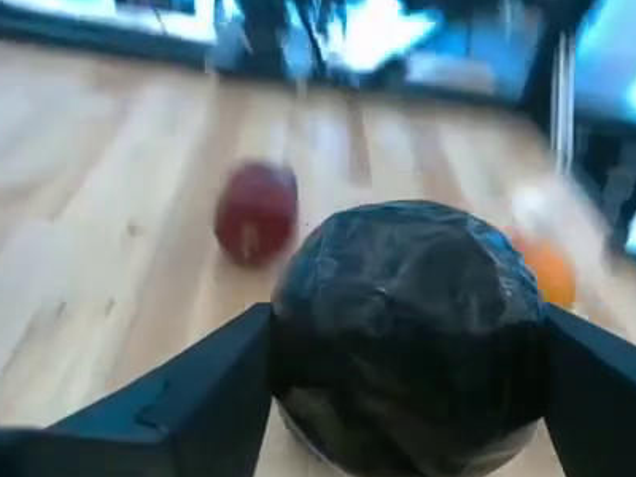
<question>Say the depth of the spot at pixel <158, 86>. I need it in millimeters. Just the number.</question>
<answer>618</answer>
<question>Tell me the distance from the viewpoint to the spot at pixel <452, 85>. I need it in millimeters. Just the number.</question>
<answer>725</answer>
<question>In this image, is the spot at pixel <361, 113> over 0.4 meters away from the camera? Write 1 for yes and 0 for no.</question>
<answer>1</answer>
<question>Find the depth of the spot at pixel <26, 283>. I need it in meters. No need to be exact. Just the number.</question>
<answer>0.34</answer>
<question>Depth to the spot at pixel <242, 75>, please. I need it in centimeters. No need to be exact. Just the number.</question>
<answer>67</answer>
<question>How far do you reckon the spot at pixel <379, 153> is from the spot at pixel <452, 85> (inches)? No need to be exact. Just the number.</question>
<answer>9</answer>
